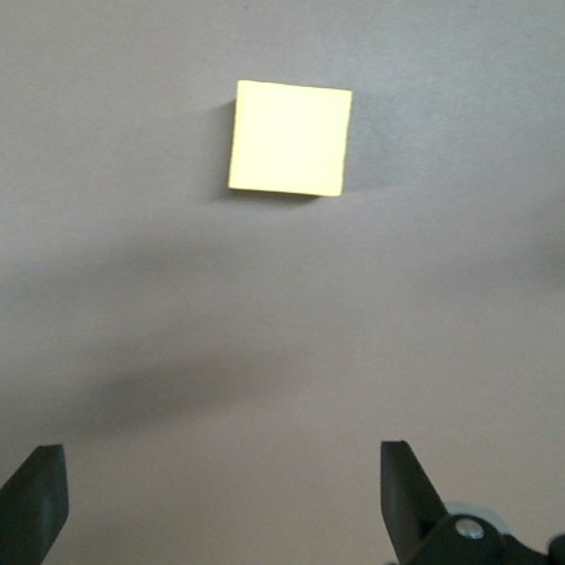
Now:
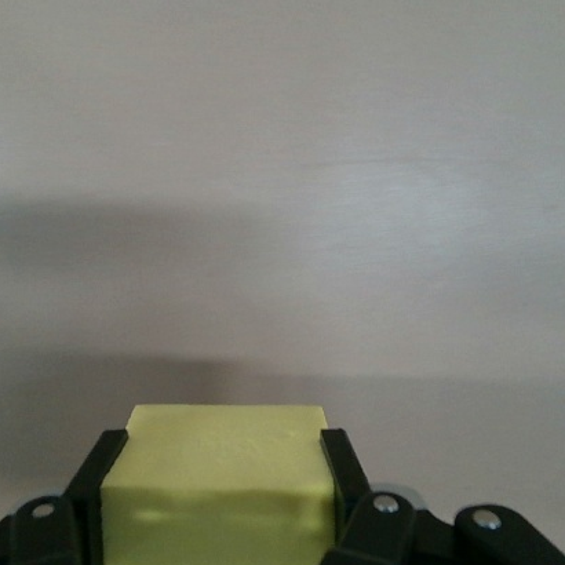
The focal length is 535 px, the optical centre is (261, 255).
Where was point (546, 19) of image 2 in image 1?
out of view
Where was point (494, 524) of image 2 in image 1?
on the gripper
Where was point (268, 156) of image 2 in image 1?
[29, 42]
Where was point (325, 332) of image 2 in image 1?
[112, 150]
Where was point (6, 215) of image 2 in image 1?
out of view
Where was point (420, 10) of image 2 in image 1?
out of view
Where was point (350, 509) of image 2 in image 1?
on the gripper
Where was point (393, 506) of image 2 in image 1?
on the gripper
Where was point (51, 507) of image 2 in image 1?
on the gripper
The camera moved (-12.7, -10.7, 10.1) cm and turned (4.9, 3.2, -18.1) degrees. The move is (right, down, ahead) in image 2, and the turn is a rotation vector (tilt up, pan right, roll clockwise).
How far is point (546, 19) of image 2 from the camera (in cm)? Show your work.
Match in image 1: out of view, so can't triangulate
Depth by eye ≈ 24.9 cm
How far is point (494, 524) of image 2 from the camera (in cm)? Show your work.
Match in image 1: it moves with the camera, so can't triangulate
Depth by eye ≈ 10.3 cm
